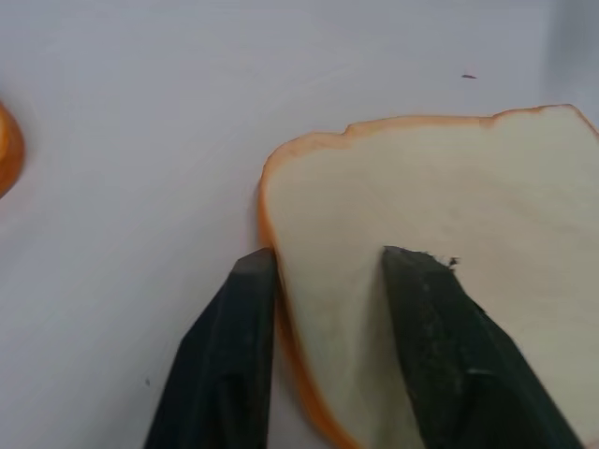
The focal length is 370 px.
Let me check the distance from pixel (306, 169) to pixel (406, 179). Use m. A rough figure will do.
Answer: About 0.03 metres
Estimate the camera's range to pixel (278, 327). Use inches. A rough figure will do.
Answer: About 4 inches
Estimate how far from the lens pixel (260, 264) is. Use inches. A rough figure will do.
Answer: About 3 inches
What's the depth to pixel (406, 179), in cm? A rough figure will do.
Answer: About 12 centimetres
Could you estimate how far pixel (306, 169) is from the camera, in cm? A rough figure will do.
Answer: About 11 centimetres
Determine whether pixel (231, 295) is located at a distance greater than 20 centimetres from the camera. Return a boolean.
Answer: False
